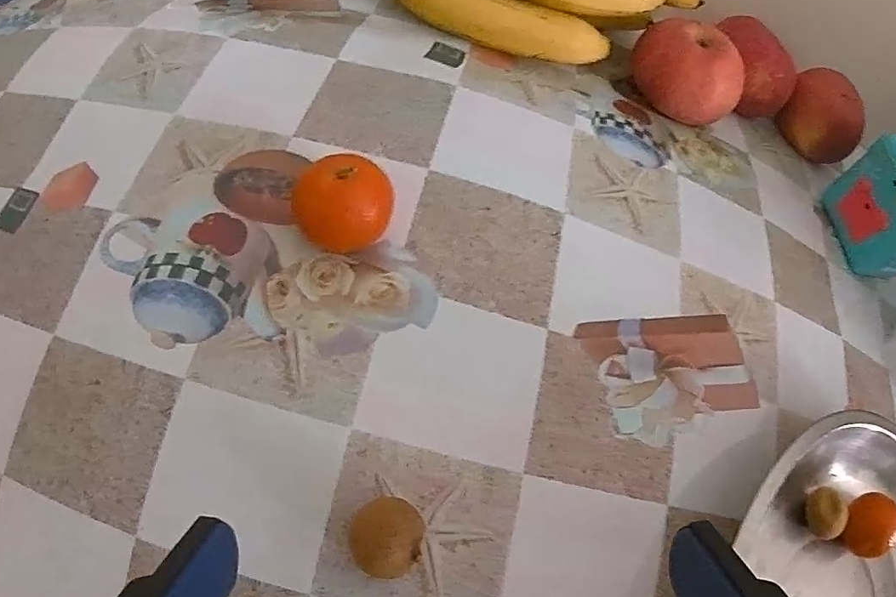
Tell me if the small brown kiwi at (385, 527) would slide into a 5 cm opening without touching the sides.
yes
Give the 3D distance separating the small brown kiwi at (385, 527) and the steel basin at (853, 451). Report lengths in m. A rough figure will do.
Estimated: 0.24 m.
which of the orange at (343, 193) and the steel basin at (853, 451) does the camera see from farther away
The steel basin is the more distant one.
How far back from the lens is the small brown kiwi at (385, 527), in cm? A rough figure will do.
Around 16 cm.
